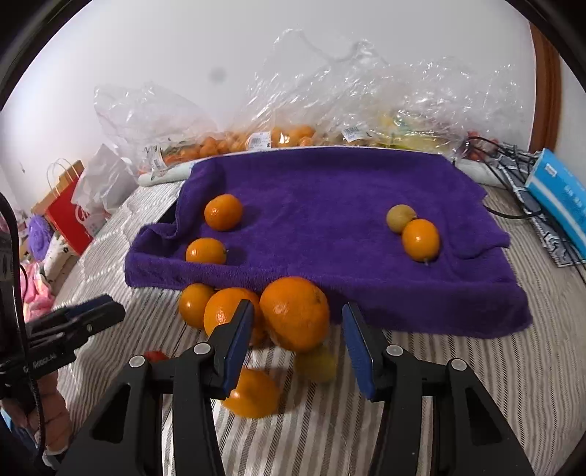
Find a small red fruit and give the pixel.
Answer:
[155,355]

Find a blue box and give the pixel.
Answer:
(560, 197)

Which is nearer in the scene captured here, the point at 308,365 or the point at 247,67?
the point at 308,365

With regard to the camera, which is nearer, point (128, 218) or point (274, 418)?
point (274, 418)

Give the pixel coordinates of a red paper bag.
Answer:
[70,208]

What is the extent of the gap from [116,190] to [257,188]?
0.458 m

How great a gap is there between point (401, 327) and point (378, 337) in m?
0.069

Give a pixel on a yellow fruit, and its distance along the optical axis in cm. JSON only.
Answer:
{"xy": [319, 363], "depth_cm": 11.6}

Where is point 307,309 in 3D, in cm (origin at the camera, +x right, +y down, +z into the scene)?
(0.5, 2.9, 10.6)

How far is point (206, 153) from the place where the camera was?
1.270ft

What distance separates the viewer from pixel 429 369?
6.3 cm

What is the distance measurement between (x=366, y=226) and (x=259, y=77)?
326 millimetres

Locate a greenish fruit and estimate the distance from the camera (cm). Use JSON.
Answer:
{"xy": [401, 218], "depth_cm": 17.8}

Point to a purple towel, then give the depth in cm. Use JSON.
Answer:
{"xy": [329, 204], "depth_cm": 23.8}

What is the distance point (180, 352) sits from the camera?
14.8 cm

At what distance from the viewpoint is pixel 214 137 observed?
410mm

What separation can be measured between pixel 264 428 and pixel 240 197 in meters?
0.250

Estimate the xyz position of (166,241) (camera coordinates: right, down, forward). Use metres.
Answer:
(-0.141, -0.009, 0.214)

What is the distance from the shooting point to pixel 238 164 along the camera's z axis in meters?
0.303

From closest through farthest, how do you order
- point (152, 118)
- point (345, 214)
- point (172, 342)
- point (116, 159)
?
1. point (172, 342)
2. point (345, 214)
3. point (152, 118)
4. point (116, 159)

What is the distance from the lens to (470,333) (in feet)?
0.387

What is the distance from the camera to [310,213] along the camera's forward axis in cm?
23.2

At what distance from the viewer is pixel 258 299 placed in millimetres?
138
